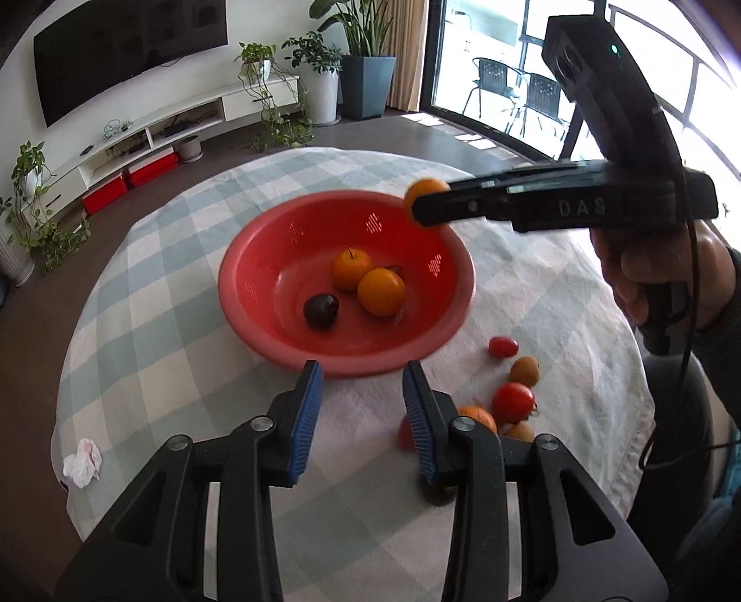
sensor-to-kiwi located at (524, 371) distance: 19.4 centimetres
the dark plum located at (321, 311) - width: 2.7 centimetres
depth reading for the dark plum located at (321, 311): 22.2 centimetres
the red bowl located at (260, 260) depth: 24.0 centimetres
